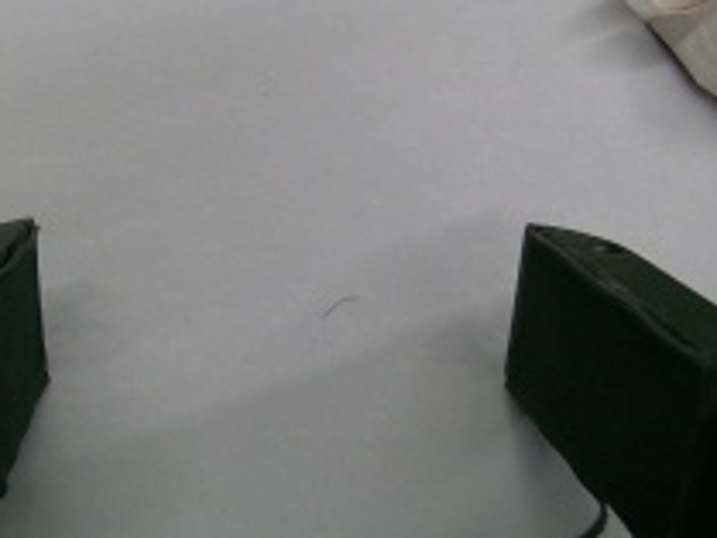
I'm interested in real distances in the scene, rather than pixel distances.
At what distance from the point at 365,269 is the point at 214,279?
23 mm

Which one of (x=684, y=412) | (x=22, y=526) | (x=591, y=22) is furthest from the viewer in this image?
(x=591, y=22)

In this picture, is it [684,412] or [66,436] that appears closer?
[684,412]

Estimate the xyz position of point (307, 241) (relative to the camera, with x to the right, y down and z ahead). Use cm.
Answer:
(-0.8, -0.4, 11.5)

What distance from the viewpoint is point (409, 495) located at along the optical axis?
10.4 centimetres

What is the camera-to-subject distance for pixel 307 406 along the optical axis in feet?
0.34

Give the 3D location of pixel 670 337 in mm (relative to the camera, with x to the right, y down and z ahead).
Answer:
(27, 6, 73)

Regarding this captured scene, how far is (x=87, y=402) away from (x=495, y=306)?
61 mm

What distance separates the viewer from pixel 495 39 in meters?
0.14

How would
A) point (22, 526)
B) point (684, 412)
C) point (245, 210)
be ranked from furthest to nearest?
point (245, 210), point (22, 526), point (684, 412)

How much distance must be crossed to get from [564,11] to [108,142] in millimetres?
85

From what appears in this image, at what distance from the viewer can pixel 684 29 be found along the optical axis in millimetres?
136

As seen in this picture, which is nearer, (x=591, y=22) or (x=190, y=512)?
(x=190, y=512)

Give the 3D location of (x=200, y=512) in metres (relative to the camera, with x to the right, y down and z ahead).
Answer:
(-0.021, 0.032, 0.097)

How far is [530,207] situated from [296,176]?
37mm

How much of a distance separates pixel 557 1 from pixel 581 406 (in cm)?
8.6

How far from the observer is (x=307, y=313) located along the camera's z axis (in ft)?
0.36

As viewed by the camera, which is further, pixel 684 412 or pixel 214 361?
pixel 214 361

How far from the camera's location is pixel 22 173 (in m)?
0.11

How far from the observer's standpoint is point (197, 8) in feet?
0.42

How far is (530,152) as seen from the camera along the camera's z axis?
12.8cm

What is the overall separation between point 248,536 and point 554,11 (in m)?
0.10

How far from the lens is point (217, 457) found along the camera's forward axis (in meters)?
0.10
